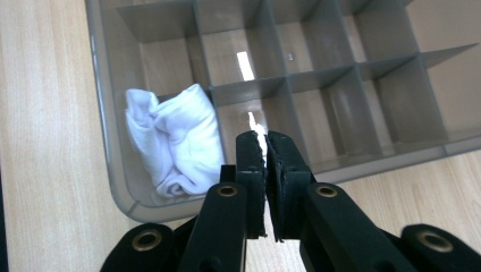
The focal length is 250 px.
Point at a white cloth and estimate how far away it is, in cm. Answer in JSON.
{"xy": [173, 145], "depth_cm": 18.1}
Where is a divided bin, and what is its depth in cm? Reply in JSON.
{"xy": [107, 113], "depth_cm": 14.5}
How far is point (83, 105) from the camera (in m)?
0.22
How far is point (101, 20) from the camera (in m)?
0.15
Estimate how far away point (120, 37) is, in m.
0.19
